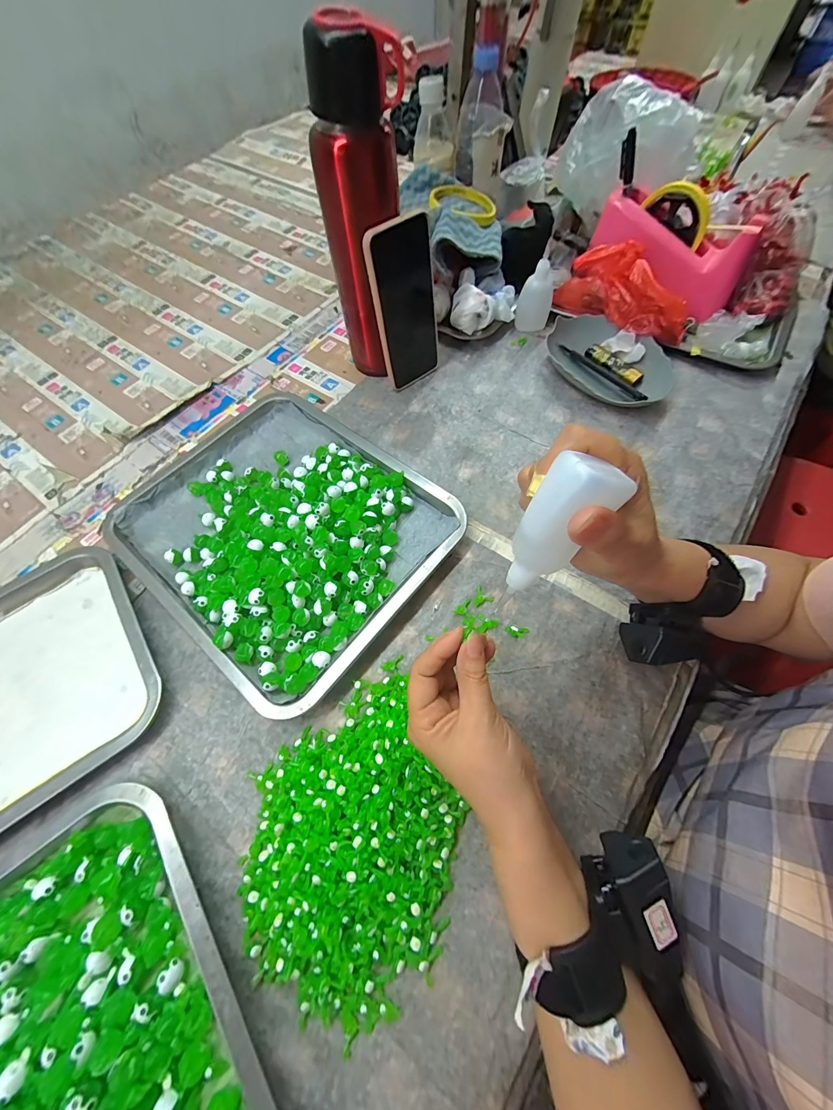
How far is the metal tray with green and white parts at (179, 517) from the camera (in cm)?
36.8
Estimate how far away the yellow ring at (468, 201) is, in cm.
50.6
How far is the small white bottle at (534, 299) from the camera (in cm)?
49.7
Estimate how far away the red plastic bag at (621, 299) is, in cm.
46.0
